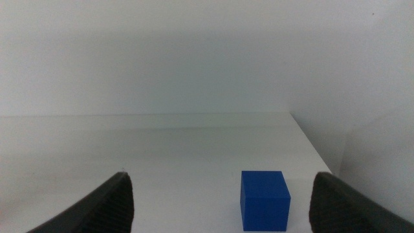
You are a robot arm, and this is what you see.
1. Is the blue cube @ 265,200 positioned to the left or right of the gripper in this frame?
Right.
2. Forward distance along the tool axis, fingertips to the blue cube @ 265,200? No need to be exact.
16 centimeters.
